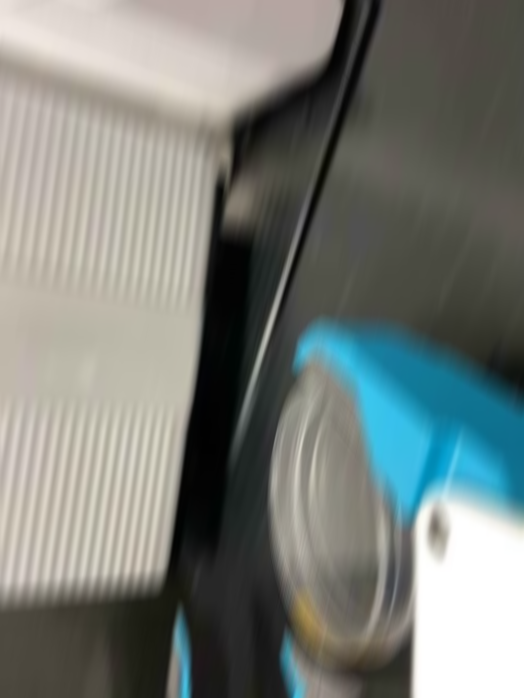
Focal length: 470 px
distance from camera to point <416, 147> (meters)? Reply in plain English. That's 0.232 m.
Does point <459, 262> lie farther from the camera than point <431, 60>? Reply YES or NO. NO
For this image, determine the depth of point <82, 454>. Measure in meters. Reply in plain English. About 0.328 m from the camera.
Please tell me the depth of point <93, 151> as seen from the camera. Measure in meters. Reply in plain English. About 0.328 m from the camera.
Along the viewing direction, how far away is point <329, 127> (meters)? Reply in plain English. About 0.305 m.
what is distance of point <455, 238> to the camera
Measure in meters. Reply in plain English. Roughly 0.203 m.
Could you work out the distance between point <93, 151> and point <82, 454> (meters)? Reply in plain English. Just about 0.208 m.
